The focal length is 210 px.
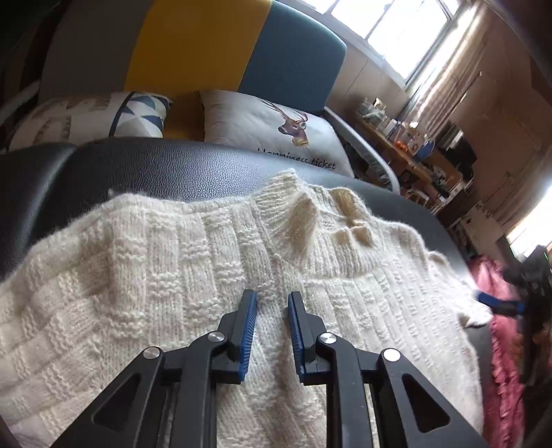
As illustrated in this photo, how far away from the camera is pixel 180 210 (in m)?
0.14

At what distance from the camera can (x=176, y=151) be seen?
192mm

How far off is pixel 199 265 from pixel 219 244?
2.0 centimetres

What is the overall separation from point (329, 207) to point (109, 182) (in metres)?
0.21

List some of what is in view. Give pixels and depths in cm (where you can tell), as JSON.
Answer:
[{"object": "deer-print pillow", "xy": [269, 134], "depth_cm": 50.3}, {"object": "triangle-patterned pillow", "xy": [103, 116]}, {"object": "pink ruffled garment", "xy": [503, 361]}, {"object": "cream knit sweater", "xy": [214, 261], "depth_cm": 12.8}]

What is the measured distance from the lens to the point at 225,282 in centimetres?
12.2

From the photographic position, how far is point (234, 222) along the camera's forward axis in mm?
148

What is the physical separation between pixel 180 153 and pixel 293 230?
0.14 meters

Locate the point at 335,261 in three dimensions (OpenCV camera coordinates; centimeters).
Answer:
(5.2, 1.8, 16.5)

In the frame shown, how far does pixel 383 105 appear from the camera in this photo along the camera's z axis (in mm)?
1007

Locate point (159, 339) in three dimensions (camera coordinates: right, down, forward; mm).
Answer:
(-58, 52, 90)

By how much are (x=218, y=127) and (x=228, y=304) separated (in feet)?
1.56

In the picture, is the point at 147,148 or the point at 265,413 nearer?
the point at 265,413

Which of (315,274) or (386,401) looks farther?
(315,274)

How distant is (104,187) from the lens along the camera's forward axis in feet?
0.44

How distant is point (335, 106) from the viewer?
1.00 m

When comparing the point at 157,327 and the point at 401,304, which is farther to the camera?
the point at 401,304

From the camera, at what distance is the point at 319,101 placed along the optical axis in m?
0.69
